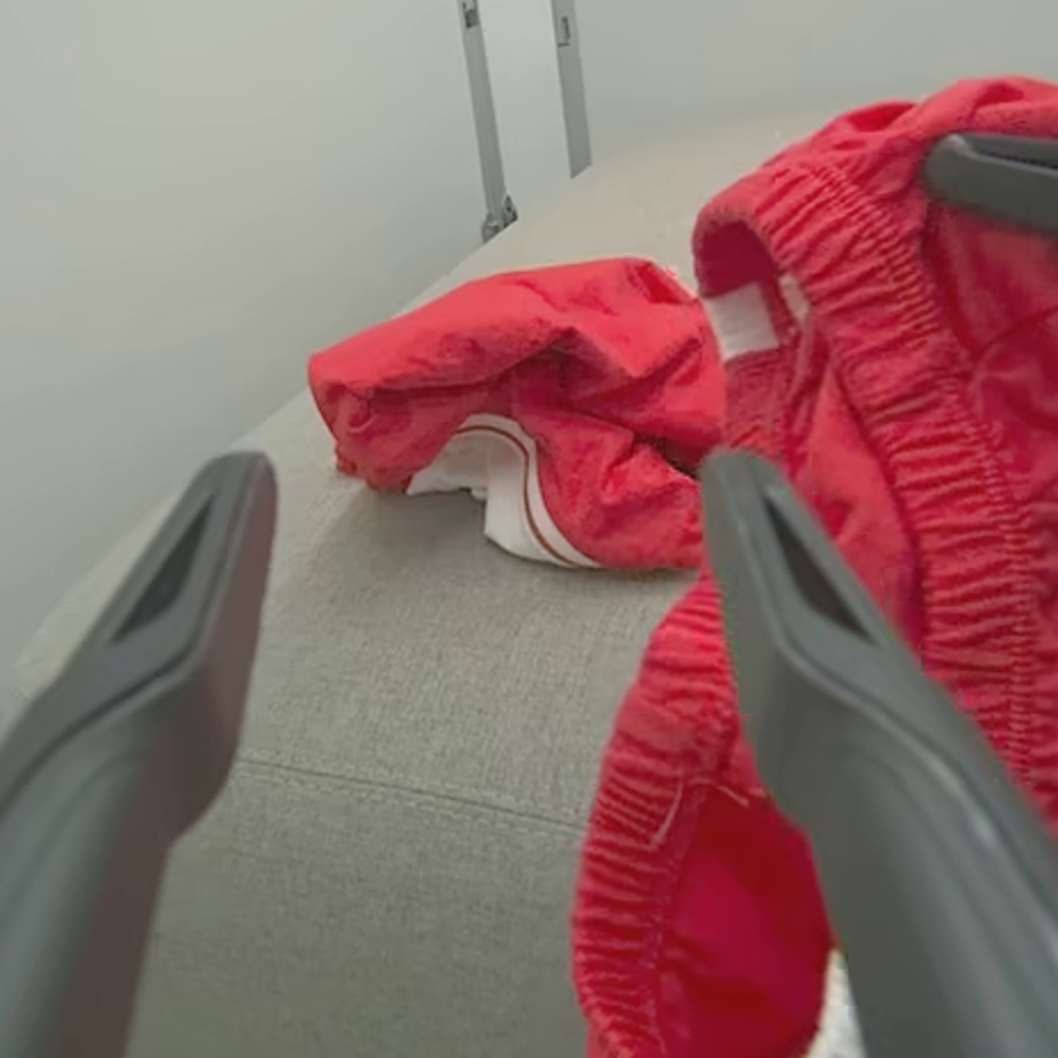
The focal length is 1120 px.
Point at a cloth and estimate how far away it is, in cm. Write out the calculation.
Pixel: (525, 397)
Opposite edges: (516, 274), (516, 552)
Apparent span = 552 - 274 = 278 px
True span: about 10.9 cm
Distance from the camera = focal length * true span / apparent span = 1120 * 10.9 / 278 = 43.9 cm
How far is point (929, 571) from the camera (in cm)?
16.6
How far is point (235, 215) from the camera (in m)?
1.040
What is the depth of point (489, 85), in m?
1.541
